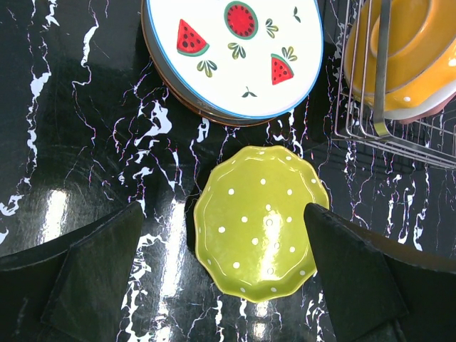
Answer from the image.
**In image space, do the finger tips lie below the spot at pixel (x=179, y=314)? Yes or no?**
no

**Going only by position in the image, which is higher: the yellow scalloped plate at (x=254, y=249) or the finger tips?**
the finger tips

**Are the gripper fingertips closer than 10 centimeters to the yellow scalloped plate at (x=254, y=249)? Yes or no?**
no

